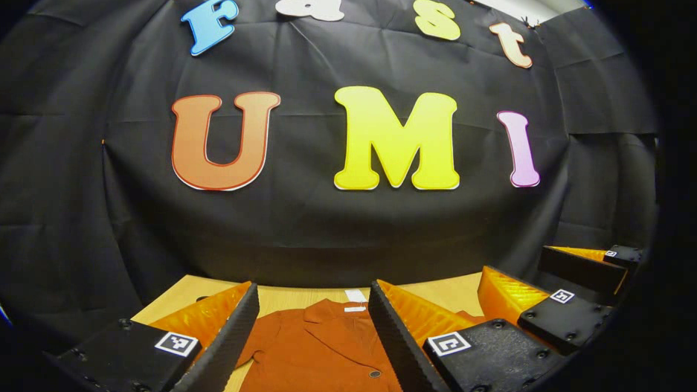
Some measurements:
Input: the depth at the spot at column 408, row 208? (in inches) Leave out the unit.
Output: 23.5
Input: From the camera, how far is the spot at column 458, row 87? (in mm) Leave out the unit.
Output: 617
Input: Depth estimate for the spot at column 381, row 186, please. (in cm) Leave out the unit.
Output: 58.8
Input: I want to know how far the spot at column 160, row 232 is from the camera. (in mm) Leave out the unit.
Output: 534
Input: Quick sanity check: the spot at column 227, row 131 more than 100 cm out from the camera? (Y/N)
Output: N
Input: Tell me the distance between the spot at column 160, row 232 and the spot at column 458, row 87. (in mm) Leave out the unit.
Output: 1042
